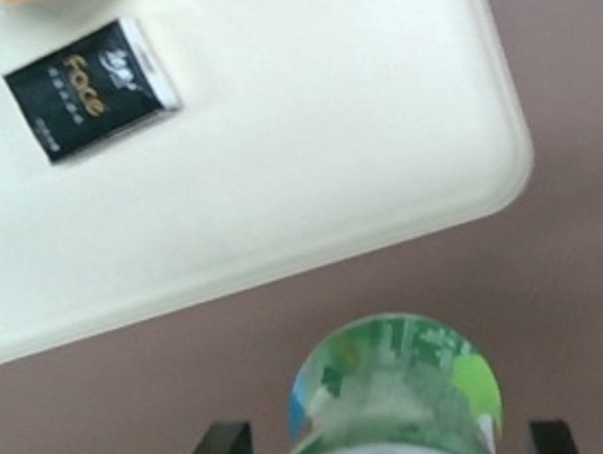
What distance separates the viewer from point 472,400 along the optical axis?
188mm

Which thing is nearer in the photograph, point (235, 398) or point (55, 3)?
point (55, 3)

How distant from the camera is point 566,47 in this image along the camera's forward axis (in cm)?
42.9

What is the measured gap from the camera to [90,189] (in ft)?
1.650

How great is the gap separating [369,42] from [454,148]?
73 mm

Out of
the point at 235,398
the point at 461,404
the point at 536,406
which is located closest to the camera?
the point at 461,404

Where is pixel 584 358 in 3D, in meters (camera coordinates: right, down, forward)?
(0.162, 0.076, 0.472)

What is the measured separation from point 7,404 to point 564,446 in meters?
0.476

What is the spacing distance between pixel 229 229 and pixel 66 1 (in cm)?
15.2

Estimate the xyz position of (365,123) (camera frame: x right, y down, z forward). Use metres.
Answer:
(0.035, -0.057, 0.462)

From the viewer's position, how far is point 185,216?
49.6cm

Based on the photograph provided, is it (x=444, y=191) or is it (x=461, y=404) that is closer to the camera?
(x=461, y=404)

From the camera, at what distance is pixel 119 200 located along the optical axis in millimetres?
501

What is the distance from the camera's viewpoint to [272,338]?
1.663 feet

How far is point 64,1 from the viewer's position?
477 mm

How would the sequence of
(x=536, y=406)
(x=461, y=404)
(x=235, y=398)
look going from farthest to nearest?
(x=235, y=398)
(x=536, y=406)
(x=461, y=404)

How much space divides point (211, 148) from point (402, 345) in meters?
0.308

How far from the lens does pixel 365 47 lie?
0.451 m

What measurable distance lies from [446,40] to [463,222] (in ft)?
0.332

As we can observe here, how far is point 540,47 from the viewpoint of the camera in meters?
0.432

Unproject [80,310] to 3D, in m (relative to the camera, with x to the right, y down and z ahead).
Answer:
(-0.126, 0.047, 0.524)

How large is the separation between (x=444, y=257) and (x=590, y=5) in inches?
6.32
